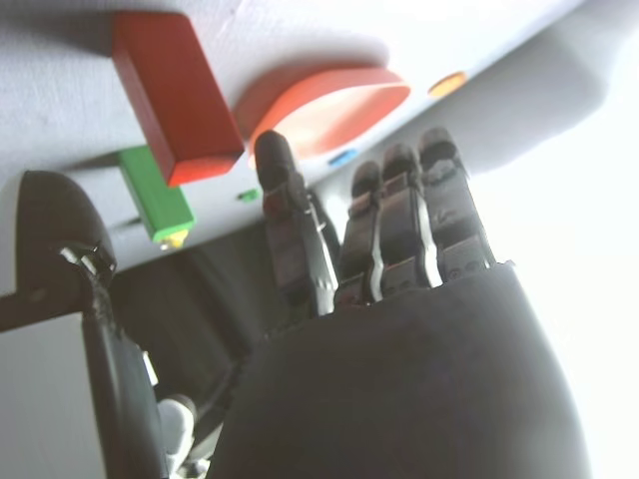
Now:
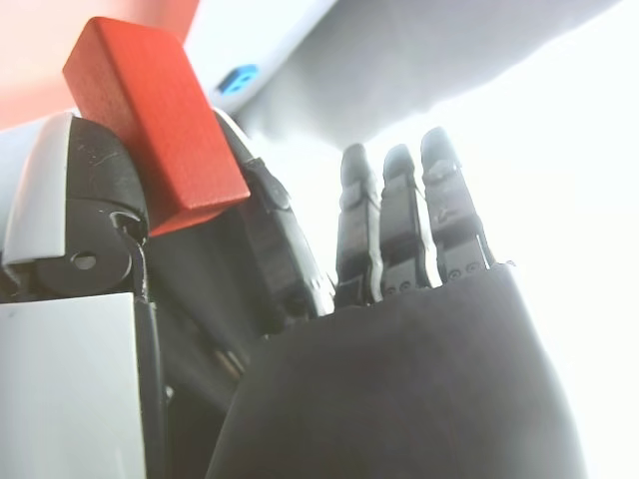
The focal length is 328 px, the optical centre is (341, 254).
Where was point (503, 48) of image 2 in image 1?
[520, 145]
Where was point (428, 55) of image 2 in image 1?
[472, 148]
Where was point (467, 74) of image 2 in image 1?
[497, 160]
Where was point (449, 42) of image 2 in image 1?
[486, 141]
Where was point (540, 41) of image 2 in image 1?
[542, 142]
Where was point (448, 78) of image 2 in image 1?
[484, 162]
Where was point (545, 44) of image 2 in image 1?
[545, 144]
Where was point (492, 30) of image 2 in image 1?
[513, 136]
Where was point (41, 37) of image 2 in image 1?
[309, 124]
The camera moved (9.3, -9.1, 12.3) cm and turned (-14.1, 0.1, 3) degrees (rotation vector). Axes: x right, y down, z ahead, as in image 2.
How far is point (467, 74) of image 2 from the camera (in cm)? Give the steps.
In image 1: (497, 160)
Lens distortion: small
Corrected for the turn = (497, 160) rotated by (14.1, -0.1, -3) degrees = (506, 55)
Parallax in x = 506 - 467 = 39 px
Pixels from centre = 506 - 341 = 165 px
Depth = (focal length * move right - pixels from centre * move ahead) / parallax = (328 * 9.3 - 165 * 12.3) / 39 = (3050.4 - 2029.5) / 39 = 1020.9 / 39 = 26.2 cm
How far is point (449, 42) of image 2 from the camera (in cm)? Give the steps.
In image 1: (486, 141)
Lens distortion: small
Corrected for the turn = (486, 141) rotated by (14.1, -0.1, -3) degrees = (495, 31)
Parallax in x = 495 - 449 = 46 px
Pixels from centre = 495 - 341 = 154 px
Depth = (focal length * move right - pixels from centre * move ahead) / parallax = (328 * 9.3 - 154 * 12.3) / 46 = (3050.4 - 1894.2) / 46 = 1156.2 / 46 = 25.1 cm
